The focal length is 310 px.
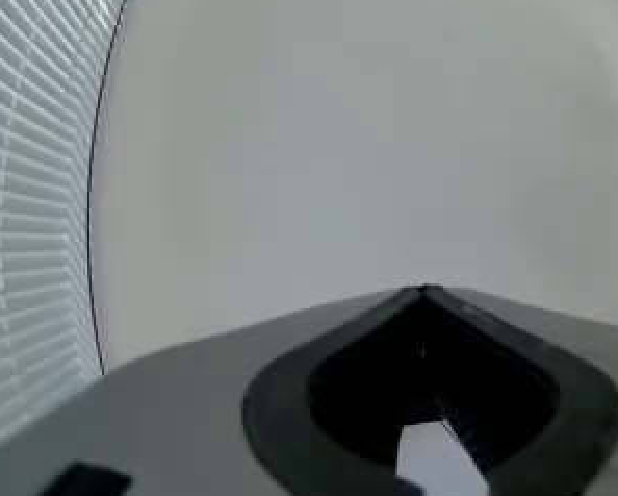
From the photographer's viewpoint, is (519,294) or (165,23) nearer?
(165,23)

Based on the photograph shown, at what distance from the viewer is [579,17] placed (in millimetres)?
791

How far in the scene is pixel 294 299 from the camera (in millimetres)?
804

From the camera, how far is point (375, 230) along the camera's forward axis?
2.642 feet

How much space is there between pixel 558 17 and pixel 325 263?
1.380 m

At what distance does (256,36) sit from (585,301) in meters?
1.386

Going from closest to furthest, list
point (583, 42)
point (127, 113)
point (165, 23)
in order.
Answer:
point (127, 113) → point (165, 23) → point (583, 42)

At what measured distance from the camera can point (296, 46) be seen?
746mm

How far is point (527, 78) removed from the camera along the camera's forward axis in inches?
31.50

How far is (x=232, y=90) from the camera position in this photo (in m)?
0.748

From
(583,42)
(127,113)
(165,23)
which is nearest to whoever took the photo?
(127,113)

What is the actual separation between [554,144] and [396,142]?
619 mm

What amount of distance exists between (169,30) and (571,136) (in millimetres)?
1377

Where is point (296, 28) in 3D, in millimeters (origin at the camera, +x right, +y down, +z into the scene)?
(-70, -586, 740)

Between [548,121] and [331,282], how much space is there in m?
0.915

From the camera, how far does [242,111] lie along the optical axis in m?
0.756

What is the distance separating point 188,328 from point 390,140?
684mm

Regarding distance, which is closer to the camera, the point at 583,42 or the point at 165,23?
the point at 165,23

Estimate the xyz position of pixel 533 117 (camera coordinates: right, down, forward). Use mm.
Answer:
(755, -410, 814)

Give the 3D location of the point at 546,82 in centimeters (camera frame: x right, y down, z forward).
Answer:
(85.3, -56.9, 80.7)

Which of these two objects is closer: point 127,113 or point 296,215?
point 127,113

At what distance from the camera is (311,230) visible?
0.793 meters

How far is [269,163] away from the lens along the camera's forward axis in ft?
2.534
